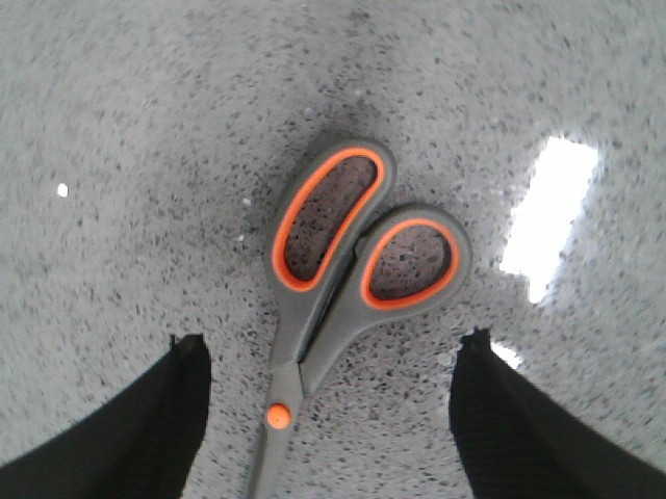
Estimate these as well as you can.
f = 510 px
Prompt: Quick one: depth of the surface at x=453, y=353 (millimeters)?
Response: 210

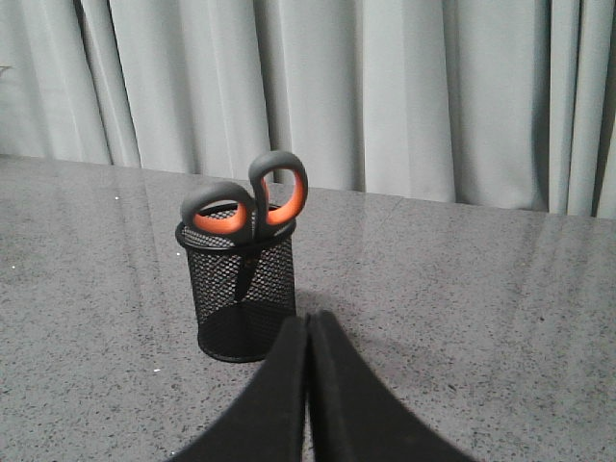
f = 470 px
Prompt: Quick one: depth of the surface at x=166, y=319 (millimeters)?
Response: 408

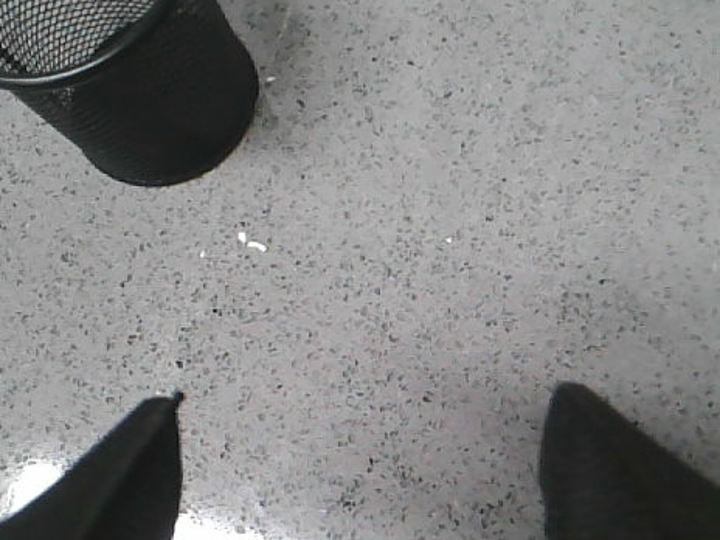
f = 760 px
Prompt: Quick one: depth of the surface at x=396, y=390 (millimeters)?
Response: 283

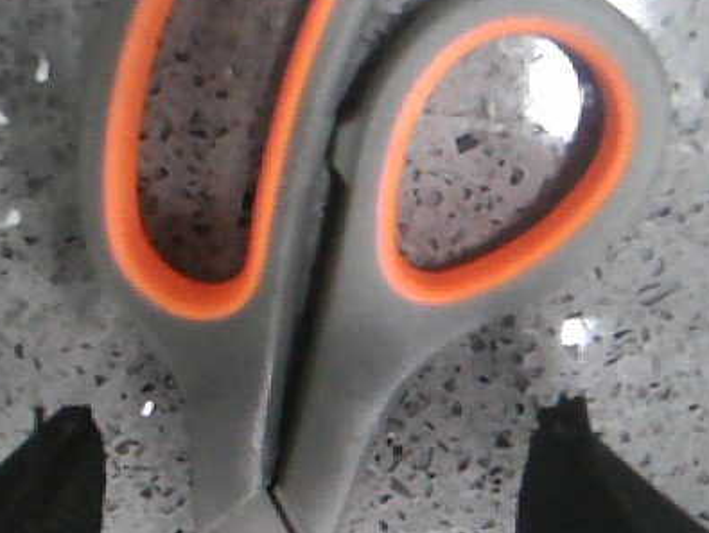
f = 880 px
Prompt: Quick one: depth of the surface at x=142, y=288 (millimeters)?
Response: 128

